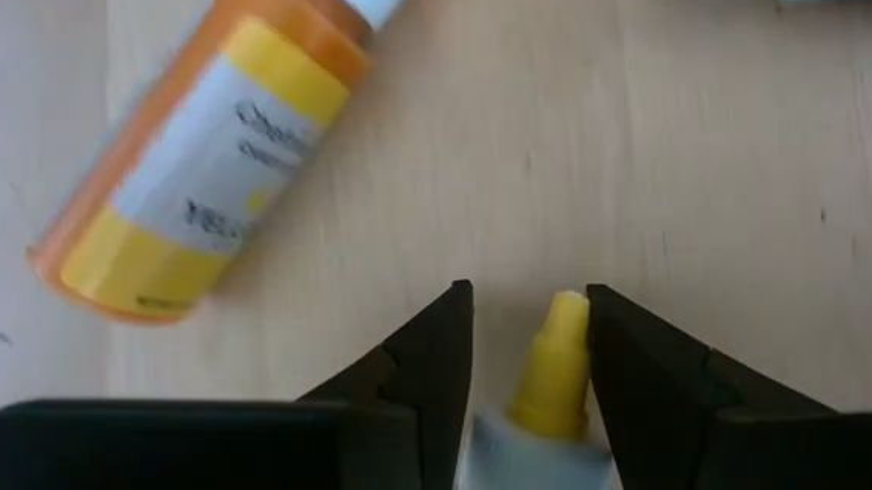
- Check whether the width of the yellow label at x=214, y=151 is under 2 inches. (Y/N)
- Y
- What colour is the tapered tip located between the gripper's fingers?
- Yellow
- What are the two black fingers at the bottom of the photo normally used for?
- Gripping and holding objects
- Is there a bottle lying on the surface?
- Yes, there is.
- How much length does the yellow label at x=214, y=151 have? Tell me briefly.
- Looks like 2.5 inches.
